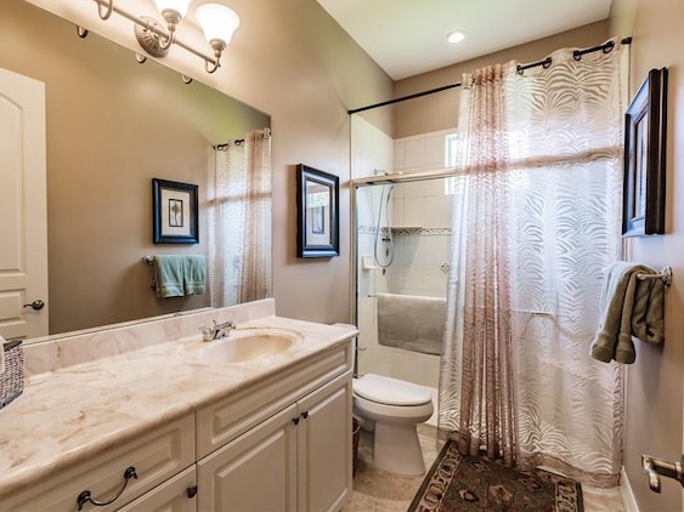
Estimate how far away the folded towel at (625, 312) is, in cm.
110.4
